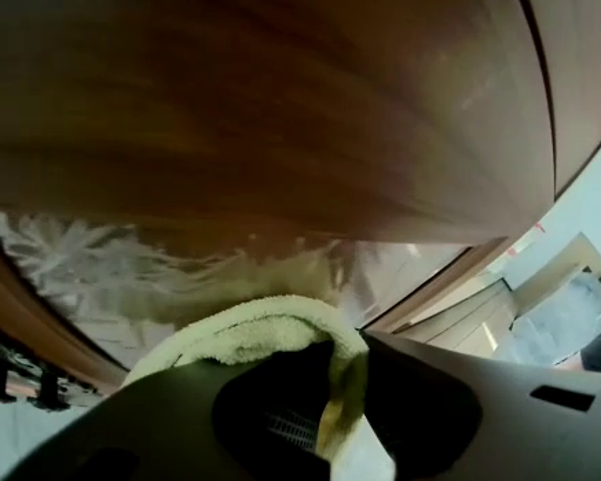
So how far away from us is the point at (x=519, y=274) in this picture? 1383 mm
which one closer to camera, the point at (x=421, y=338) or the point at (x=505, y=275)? The point at (x=421, y=338)
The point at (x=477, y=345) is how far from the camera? 766 mm
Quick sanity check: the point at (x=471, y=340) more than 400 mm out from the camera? Yes
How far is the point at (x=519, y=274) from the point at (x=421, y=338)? 1806 mm
